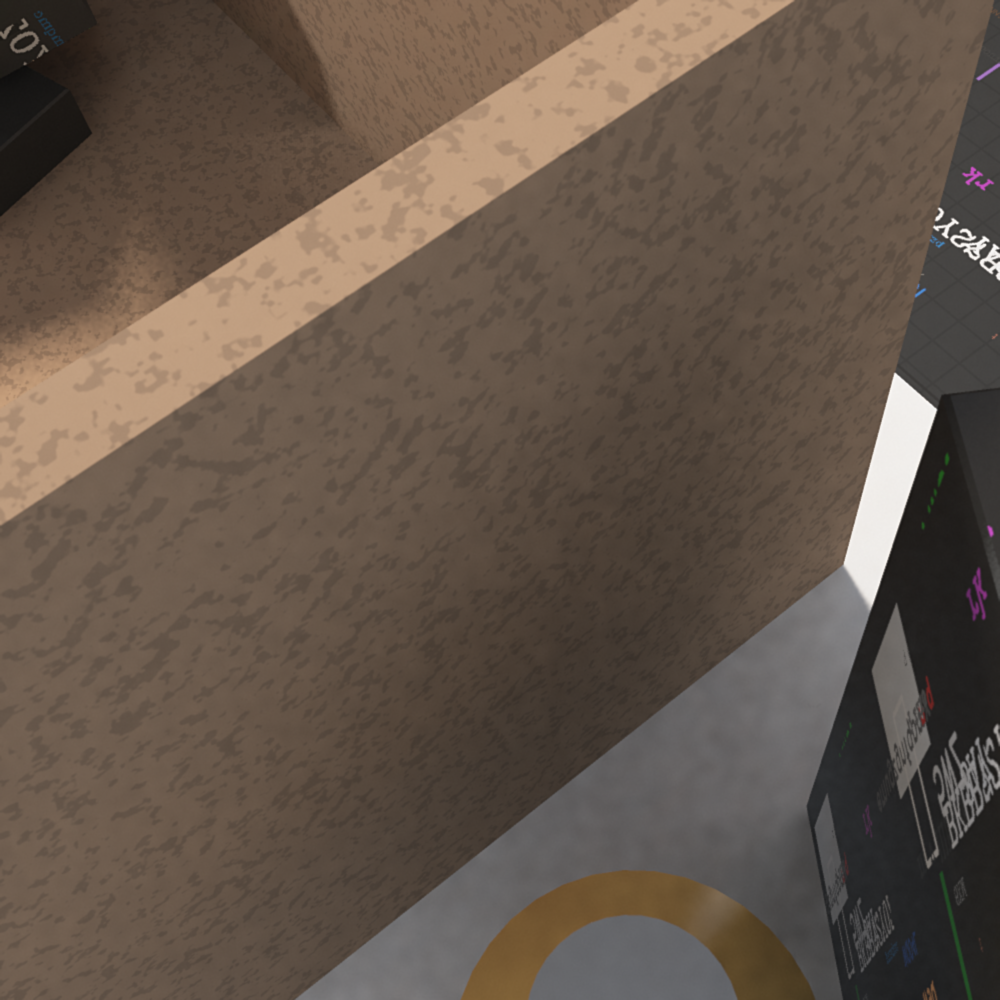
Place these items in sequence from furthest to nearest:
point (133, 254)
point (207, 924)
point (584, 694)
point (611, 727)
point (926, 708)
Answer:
point (133, 254) > point (611, 727) > point (584, 694) > point (207, 924) > point (926, 708)

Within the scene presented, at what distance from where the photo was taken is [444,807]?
301 millimetres

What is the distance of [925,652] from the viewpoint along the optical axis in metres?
0.199

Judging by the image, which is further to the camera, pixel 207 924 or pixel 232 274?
pixel 207 924

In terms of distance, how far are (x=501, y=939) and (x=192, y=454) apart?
118mm

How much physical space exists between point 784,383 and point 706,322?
0.044m

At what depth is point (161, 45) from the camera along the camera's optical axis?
49.5cm

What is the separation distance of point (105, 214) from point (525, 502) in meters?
0.292

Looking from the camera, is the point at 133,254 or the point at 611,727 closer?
the point at 611,727

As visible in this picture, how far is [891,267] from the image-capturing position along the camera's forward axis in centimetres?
24.8

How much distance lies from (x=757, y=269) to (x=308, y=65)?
0.930 ft

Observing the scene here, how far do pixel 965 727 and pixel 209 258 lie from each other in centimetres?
32.5

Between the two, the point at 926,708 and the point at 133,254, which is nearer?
the point at 926,708

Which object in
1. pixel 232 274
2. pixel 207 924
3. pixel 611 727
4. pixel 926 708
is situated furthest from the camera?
pixel 611 727

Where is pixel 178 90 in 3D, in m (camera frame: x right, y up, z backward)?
(-0.115, 0.147, -0.483)

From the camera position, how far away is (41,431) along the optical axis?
5.91 inches

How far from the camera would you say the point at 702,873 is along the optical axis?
0.335 m

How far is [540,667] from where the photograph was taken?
0.278 meters

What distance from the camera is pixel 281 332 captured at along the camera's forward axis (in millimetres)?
153

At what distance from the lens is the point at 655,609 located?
0.978 ft

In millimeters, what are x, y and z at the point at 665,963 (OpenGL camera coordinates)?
(23, -66, -191)

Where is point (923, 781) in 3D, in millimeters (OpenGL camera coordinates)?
(66, -44, -210)

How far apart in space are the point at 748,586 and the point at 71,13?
0.982 feet
